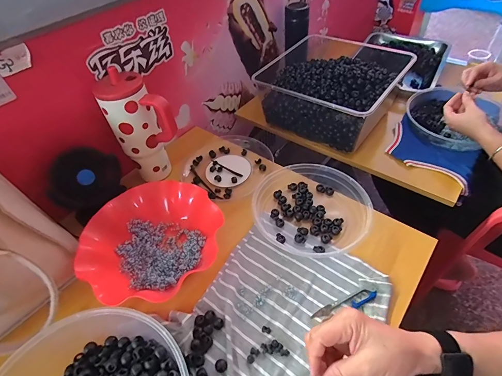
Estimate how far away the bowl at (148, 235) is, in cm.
50.0
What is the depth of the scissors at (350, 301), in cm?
42.7
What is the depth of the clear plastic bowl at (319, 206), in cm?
53.6
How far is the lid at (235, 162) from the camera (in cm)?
65.3
